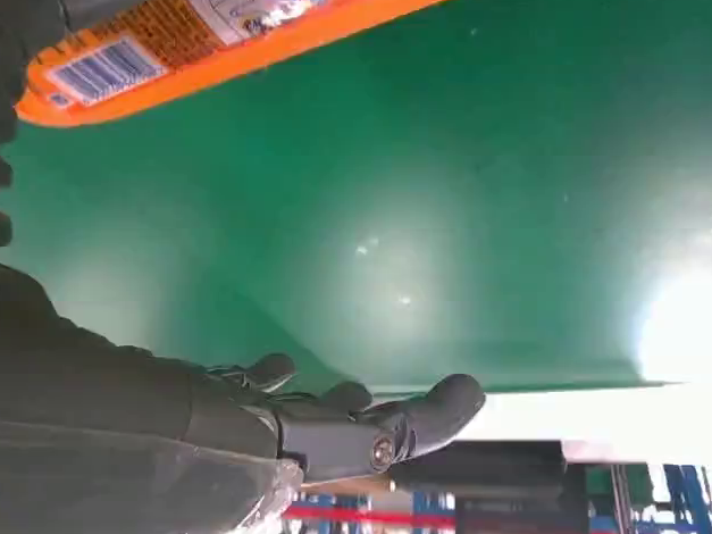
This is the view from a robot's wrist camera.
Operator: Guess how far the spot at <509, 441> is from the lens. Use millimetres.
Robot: Somewhere near 693 mm.
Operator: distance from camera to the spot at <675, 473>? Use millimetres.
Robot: Somewhere near 2198 mm.
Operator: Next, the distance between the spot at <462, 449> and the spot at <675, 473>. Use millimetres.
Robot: 2074 mm or so.
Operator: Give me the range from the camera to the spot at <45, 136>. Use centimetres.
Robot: Depth: 24.5 cm.
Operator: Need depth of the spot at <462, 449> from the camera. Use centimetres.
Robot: I'd say 70.2 cm.
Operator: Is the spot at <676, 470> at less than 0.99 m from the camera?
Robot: Nope.
